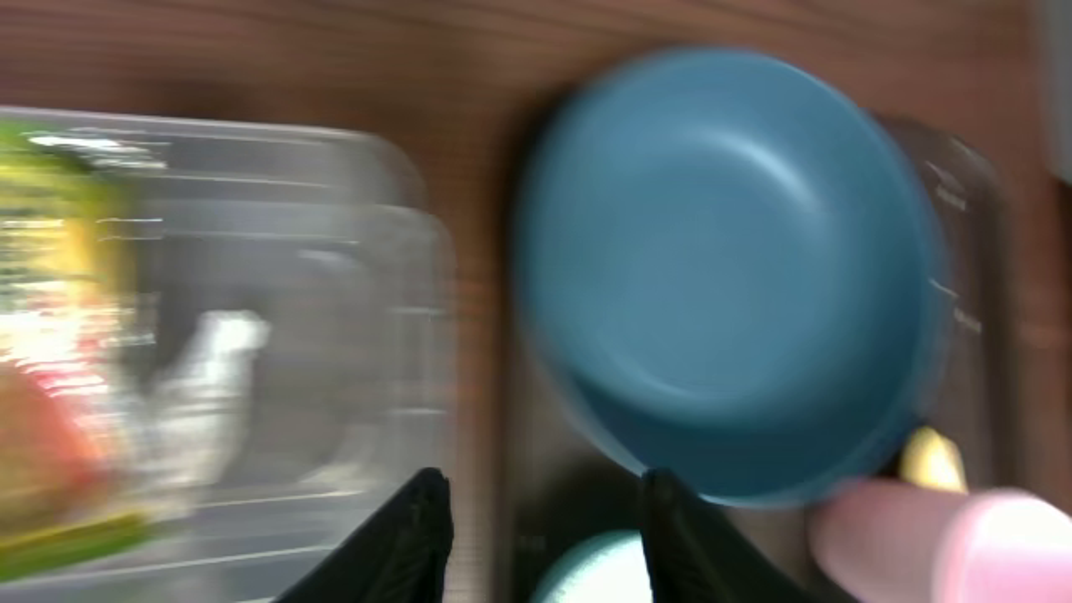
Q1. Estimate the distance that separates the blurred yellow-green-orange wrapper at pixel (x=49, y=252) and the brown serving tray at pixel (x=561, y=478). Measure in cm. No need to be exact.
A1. 21 cm

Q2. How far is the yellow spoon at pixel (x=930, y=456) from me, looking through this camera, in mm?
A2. 292 mm

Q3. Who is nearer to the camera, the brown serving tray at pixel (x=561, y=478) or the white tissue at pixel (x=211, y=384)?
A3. The white tissue

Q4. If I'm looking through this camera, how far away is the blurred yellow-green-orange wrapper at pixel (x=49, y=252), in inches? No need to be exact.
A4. 6 in

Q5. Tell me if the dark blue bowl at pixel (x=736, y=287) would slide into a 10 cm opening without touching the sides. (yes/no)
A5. No

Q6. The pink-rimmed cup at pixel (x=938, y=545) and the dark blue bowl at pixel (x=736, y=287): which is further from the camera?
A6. The dark blue bowl

